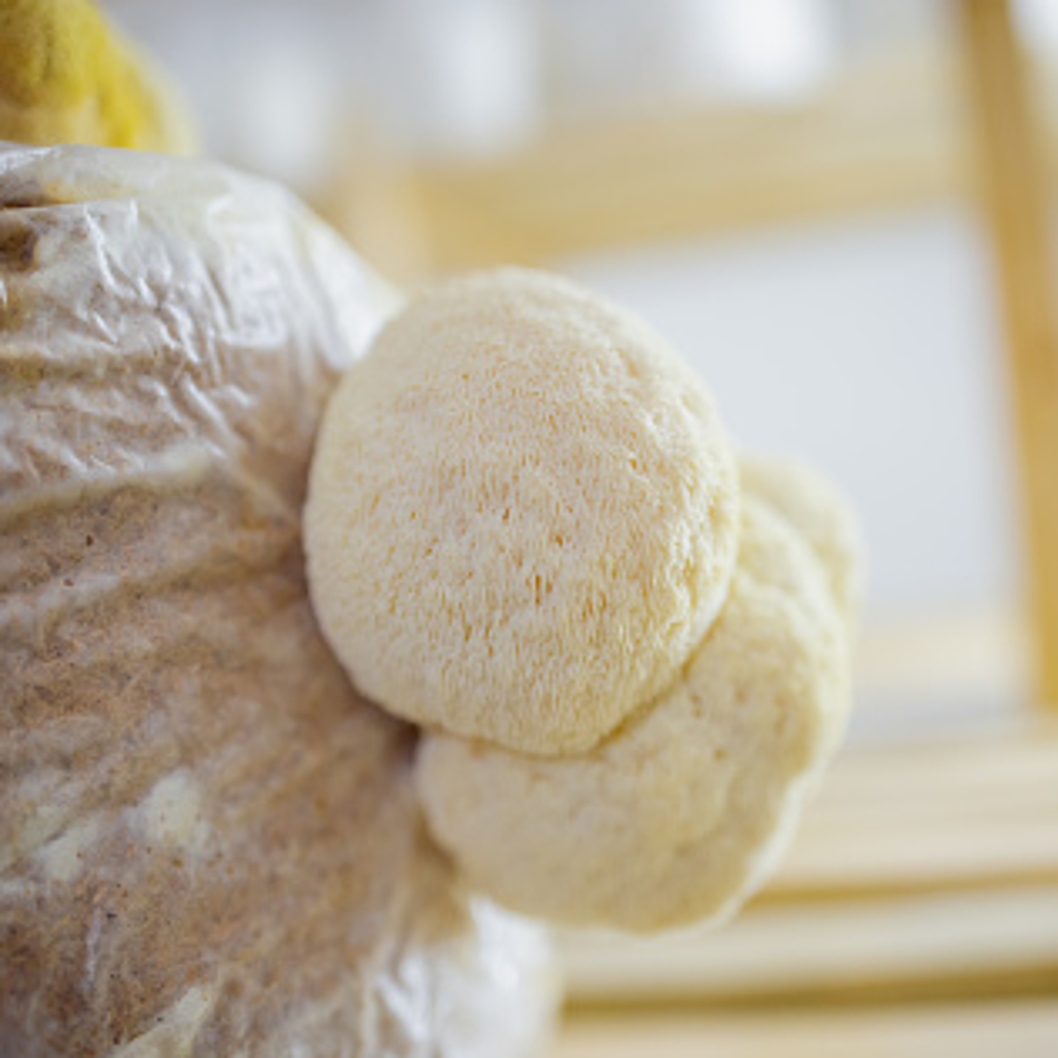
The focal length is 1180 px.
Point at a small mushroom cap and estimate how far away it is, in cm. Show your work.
Location: (520, 513)
Edge pixels: (513, 748), (523, 272)
Span in pixels = sqrt((523 - 513)^2 + (748 - 272)^2) = 476 px
Real span ≈ 9.5 cm
Depth = focal length * real span / span in pixels = 1180 * 9.5 / 476 = 23.6 cm
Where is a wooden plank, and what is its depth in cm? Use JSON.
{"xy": [952, 945], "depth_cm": 38.2}
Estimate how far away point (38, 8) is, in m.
0.243
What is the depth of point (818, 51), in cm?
74.5
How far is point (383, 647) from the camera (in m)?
0.241
